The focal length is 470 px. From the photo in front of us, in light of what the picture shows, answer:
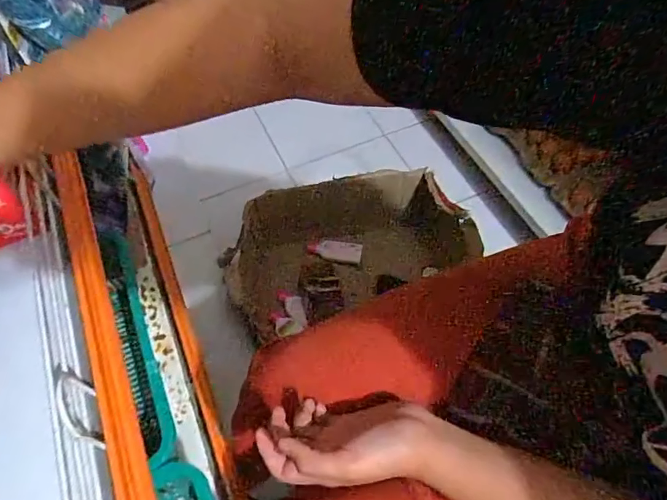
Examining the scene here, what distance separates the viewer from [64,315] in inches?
14.57

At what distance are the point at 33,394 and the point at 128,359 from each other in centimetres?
24.7

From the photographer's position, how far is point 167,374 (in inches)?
23.85

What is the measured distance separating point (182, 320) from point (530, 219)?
69.0 cm

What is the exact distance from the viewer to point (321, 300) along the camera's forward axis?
3.221ft

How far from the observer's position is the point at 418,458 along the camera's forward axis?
0.354 metres

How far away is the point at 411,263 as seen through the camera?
3.348 feet

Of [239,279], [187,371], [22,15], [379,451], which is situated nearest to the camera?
[379,451]

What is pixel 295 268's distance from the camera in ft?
3.305

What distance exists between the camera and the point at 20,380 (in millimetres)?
367

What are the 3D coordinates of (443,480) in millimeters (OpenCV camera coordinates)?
(81, 170, 350)

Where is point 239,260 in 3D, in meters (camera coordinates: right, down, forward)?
(-0.192, 0.021, 0.969)

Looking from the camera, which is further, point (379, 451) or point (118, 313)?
point (118, 313)

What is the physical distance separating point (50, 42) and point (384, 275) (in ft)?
2.308

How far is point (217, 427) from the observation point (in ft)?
1.930

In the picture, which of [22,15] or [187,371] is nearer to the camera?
[22,15]

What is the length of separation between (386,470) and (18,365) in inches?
11.59

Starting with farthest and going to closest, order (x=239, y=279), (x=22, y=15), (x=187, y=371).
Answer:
(x=239, y=279) → (x=187, y=371) → (x=22, y=15)

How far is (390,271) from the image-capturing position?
102.3 centimetres

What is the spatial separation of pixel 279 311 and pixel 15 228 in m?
0.644

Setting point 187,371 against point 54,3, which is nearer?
point 54,3

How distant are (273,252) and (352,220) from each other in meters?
0.184

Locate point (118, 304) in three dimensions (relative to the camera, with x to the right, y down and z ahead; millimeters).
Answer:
(-299, 76, 662)
